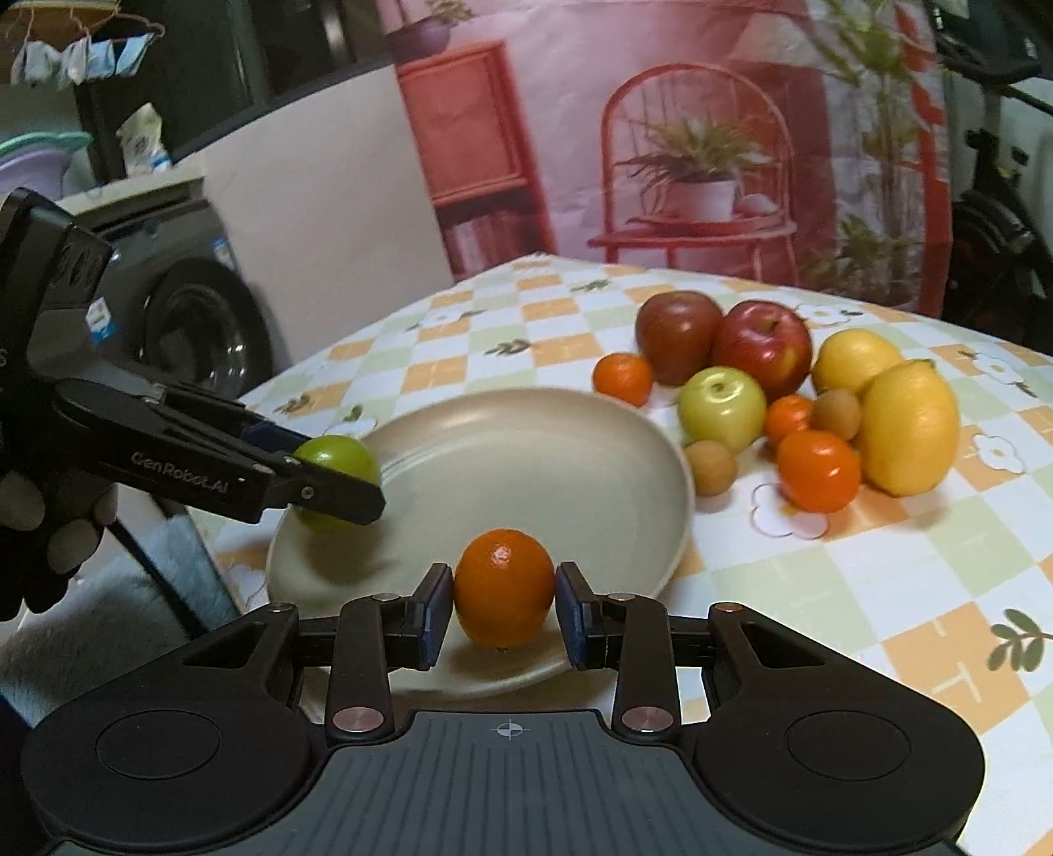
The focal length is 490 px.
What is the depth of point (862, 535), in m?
0.172
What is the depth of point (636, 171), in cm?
77.6
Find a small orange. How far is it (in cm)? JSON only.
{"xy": [505, 590], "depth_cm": 13.4}
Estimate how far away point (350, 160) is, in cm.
101.3
